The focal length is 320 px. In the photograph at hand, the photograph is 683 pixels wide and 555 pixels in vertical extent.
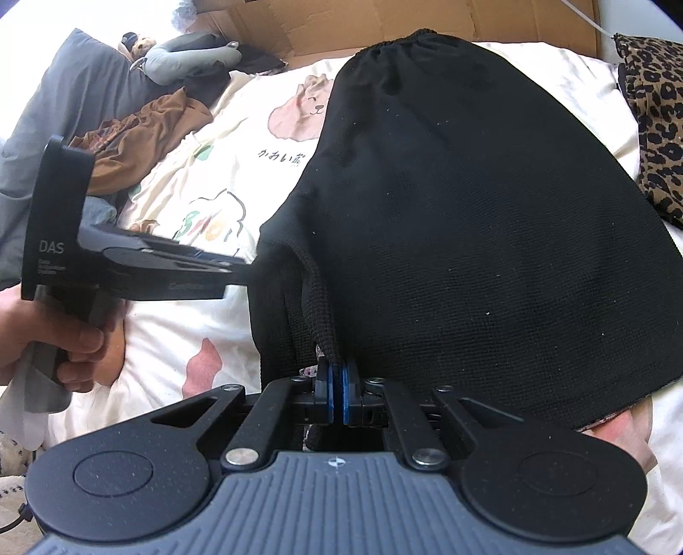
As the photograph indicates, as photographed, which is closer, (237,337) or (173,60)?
(237,337)

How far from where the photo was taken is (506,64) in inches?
10.81

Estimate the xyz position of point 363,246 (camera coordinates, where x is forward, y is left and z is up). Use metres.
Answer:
(0.242, -0.019, 0.033)

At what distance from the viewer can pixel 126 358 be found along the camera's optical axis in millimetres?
336

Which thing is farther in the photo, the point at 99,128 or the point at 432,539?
the point at 99,128

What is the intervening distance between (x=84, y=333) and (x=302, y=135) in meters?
0.366

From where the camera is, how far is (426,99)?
305 millimetres

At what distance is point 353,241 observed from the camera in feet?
0.812

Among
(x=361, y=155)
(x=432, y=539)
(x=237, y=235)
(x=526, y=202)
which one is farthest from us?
(x=237, y=235)

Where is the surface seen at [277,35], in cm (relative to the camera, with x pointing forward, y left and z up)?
(63.9, 16.4, 68.3)

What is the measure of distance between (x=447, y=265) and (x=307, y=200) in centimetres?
15.6

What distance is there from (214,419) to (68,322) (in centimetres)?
15.5

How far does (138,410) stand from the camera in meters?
0.292

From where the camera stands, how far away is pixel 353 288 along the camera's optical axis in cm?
22.4

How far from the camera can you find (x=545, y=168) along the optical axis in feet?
0.689

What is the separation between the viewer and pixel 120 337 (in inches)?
13.59

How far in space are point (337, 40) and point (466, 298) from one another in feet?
2.384

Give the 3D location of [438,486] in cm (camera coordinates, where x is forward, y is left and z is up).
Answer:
(4.8, -1.8, -3.6)

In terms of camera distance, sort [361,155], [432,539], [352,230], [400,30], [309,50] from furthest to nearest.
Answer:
[309,50], [400,30], [361,155], [352,230], [432,539]

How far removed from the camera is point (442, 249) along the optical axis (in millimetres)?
210

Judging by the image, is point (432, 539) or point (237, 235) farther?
point (237, 235)

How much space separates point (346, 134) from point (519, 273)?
25.0 cm

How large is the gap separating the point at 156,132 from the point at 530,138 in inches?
26.64
